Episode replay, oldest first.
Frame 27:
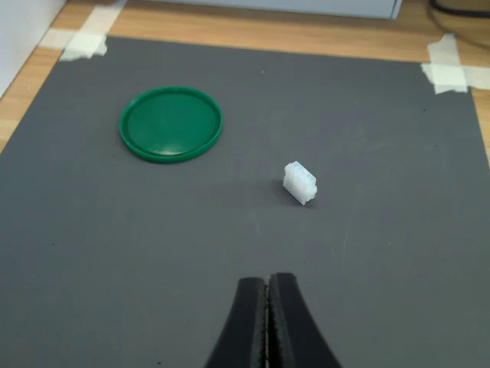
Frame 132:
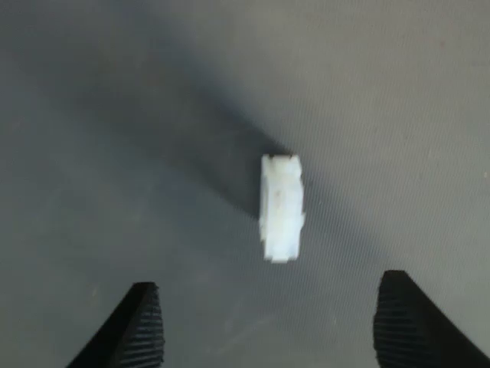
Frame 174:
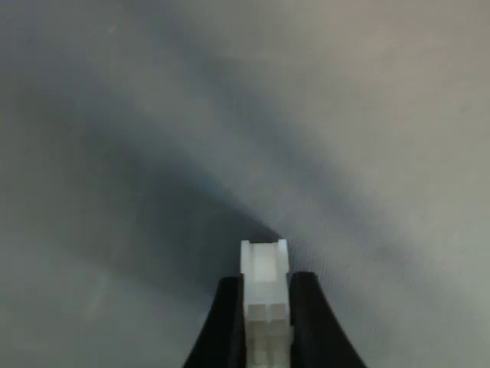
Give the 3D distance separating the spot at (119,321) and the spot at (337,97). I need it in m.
0.089 metres.
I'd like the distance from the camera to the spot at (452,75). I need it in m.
0.110 metres.
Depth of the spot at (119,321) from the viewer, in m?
0.138 metres.
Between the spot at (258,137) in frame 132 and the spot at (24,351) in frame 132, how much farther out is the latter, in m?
0.032 metres.
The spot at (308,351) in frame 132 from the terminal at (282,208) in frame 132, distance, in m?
0.045 metres.
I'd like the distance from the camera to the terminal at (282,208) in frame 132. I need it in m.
0.147 metres.
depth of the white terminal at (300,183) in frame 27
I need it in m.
0.351 metres.
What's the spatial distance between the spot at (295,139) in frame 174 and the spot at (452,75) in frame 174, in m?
0.039 metres.
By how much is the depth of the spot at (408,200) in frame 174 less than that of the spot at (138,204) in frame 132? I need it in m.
0.047 metres.
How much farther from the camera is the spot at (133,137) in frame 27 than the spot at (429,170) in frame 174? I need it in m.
0.275 metres.
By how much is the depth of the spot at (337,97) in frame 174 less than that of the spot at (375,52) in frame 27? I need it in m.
0.358 metres.
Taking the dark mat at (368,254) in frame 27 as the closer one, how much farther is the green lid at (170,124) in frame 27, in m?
0.072 metres.
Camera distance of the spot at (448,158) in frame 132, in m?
0.165 metres.
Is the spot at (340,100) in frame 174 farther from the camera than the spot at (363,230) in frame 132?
No.
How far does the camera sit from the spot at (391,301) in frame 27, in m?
0.310 metres.
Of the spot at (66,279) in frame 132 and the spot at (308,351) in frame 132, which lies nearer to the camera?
The spot at (308,351) in frame 132.
